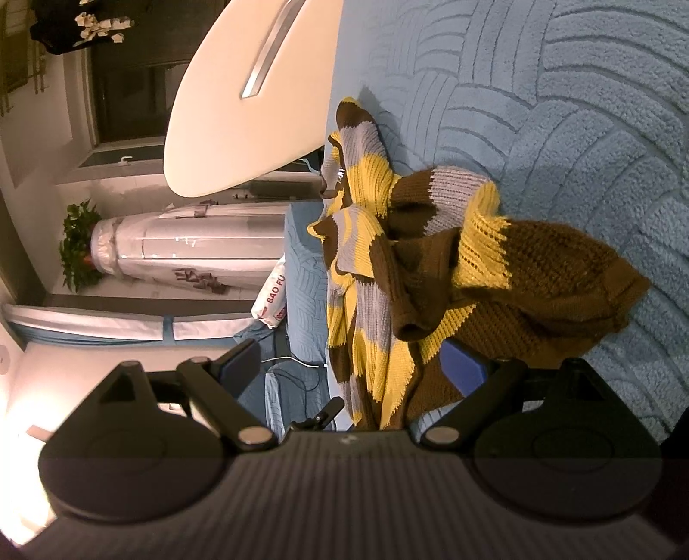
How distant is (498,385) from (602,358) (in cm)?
8.2

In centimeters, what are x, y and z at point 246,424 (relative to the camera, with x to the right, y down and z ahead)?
(-2.2, 3.3, 6.2)

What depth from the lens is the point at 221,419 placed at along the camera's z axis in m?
0.063

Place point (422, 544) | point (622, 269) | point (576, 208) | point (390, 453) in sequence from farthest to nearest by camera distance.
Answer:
point (576, 208) → point (622, 269) → point (390, 453) → point (422, 544)

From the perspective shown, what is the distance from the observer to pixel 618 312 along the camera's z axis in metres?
0.094

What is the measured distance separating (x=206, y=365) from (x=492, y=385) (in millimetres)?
85

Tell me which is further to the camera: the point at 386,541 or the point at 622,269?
the point at 622,269

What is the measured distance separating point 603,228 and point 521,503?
0.436ft

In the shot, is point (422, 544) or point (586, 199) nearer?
point (422, 544)

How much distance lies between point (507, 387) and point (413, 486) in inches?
1.76

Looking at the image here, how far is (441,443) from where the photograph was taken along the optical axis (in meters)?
0.055

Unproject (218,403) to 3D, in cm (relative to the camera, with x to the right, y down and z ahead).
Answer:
(-3.2, 3.2, 6.9)

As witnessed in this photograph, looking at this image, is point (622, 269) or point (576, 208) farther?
point (576, 208)

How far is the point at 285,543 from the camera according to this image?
0.033m

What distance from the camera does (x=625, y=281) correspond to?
3.59 inches

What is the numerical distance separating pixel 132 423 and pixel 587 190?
19.1cm

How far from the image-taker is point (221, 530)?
33 mm

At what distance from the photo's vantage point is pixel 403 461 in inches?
1.99

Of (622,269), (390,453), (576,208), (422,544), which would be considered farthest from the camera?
(576,208)

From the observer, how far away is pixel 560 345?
0.122 meters

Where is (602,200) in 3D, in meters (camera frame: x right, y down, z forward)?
(0.118, -0.034, 0.113)

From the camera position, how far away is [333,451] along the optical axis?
53mm
